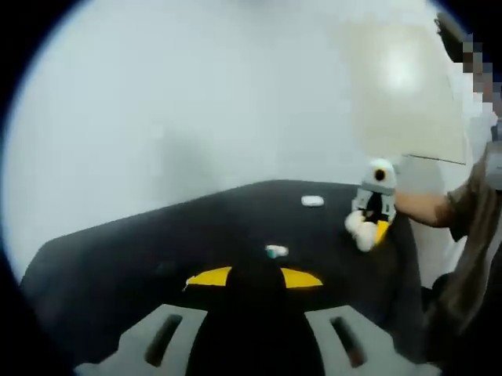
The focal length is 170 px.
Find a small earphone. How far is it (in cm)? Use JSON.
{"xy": [275, 251], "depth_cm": 22.2}
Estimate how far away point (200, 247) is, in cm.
25.8
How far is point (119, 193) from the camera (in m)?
0.409
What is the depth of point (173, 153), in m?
0.543
